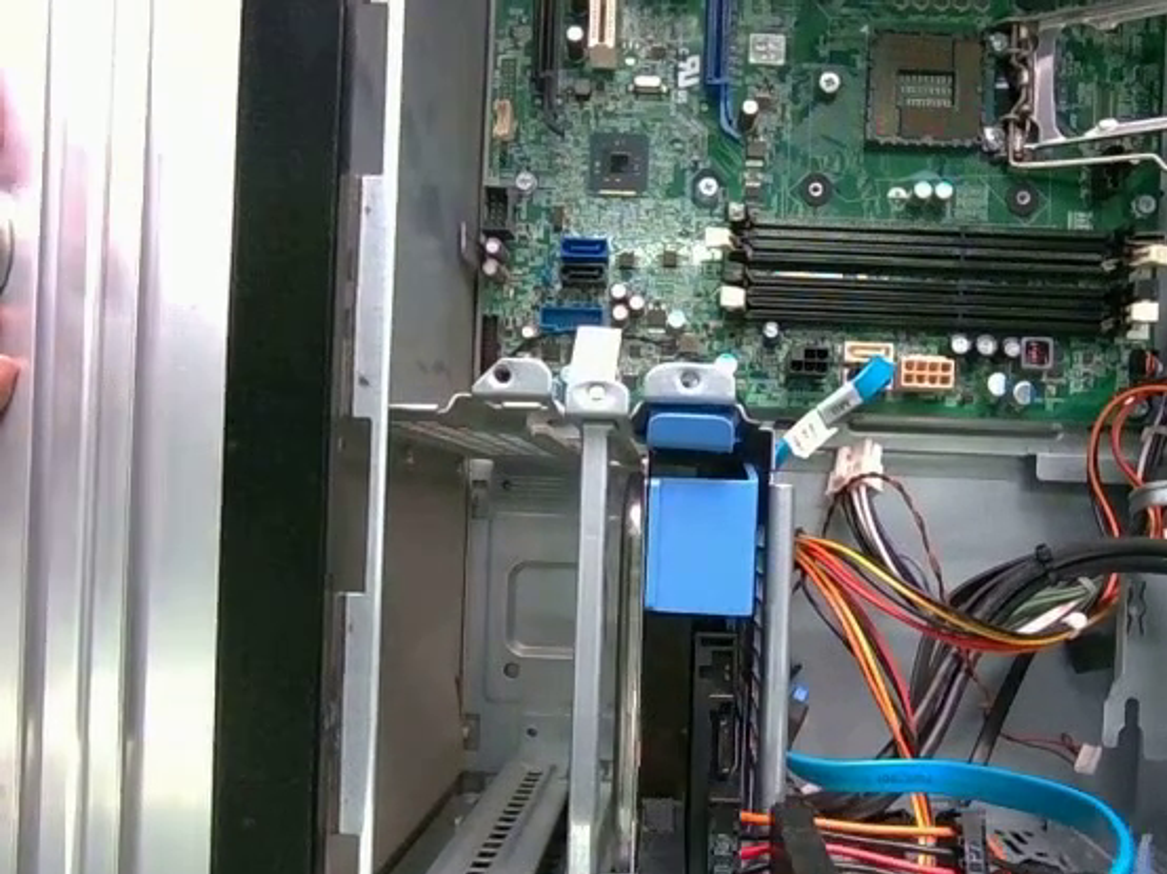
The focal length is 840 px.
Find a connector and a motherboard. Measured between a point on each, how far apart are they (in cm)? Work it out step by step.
Connector: pixel (923, 373), depth ≈ 28.9 cm
Motherboard: pixel (769, 188), depth ≈ 29.9 cm
Gap across the image ≈ 8.6 cm
Depth gap = 29.9 - 28.9 = 1.0 cm
Straight-line distance = √(gap across the image² + depth gap²) = √(8.6² + 1.0²) = 8.7 cm
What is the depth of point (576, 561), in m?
0.315
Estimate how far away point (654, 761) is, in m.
0.165
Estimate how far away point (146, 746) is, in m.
0.322
